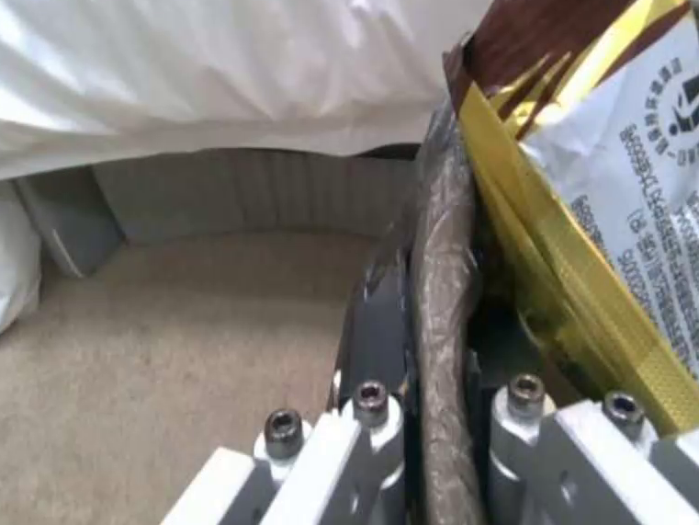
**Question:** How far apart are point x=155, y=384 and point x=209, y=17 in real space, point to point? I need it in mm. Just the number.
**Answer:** 387

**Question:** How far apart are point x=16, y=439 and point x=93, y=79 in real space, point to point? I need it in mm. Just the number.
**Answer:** 374

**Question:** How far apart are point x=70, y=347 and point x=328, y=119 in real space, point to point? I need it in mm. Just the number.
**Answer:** 501

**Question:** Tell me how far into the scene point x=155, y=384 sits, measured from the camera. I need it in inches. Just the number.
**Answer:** 25.6

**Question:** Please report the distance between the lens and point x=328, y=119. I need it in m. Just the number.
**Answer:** 0.486

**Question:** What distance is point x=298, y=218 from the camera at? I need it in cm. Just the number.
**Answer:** 80.1

